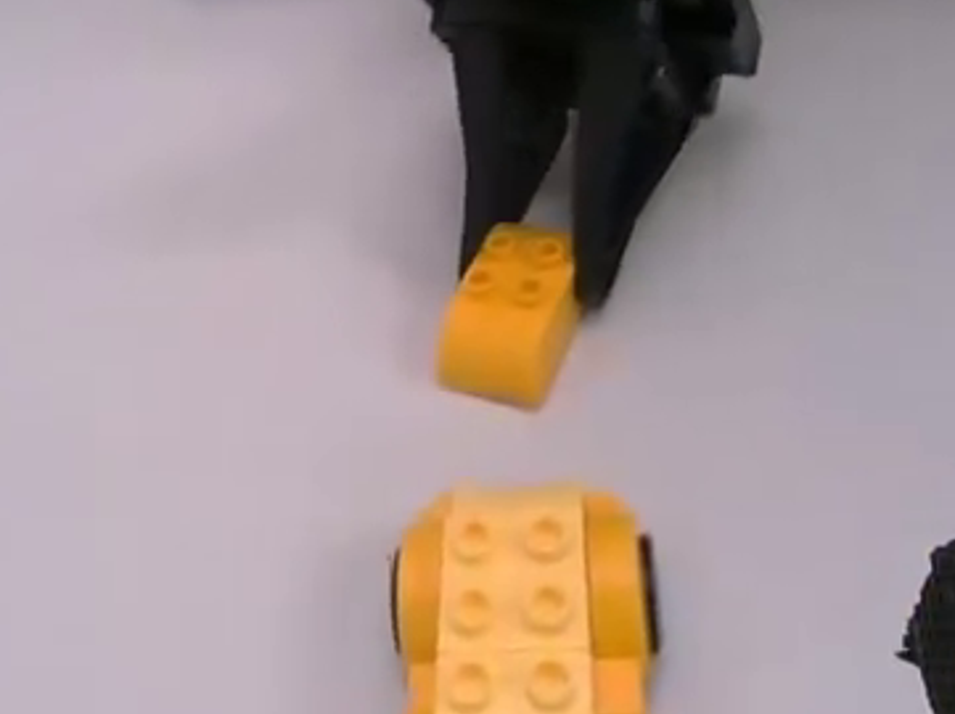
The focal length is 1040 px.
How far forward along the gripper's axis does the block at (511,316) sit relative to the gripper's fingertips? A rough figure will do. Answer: 7 inches
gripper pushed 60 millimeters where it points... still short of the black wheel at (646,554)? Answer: yes
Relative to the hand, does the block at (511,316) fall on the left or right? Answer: right
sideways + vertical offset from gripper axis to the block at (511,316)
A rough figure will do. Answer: 1 inch to the right, 3 inches down
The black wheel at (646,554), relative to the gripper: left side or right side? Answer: right
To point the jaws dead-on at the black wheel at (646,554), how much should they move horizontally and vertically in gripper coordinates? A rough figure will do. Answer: 2 inches to the right, 4 inches down
